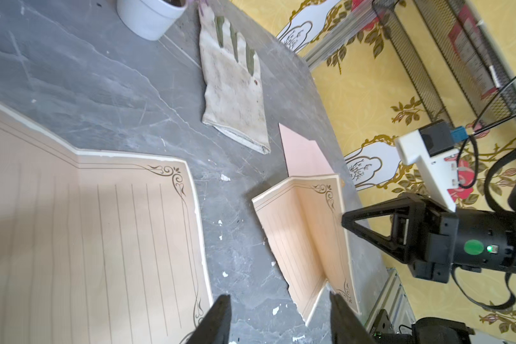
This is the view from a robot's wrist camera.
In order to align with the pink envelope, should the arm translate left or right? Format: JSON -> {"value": "right"}
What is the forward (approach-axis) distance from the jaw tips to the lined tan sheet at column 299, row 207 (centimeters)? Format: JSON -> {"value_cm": 20.7}
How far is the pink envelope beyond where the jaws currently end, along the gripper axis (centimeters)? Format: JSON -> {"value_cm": 38.6}
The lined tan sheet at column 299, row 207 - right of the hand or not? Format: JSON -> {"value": true}
